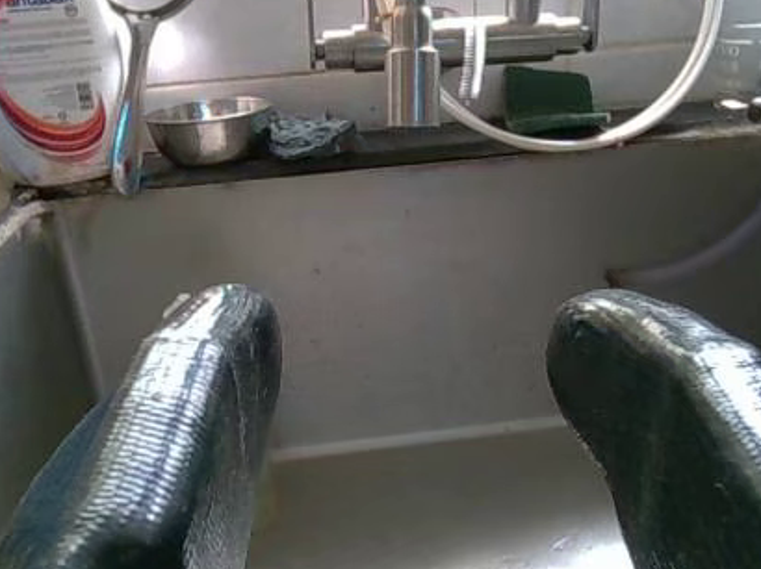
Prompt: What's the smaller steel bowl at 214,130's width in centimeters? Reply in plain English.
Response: roughly 6.8 centimetres

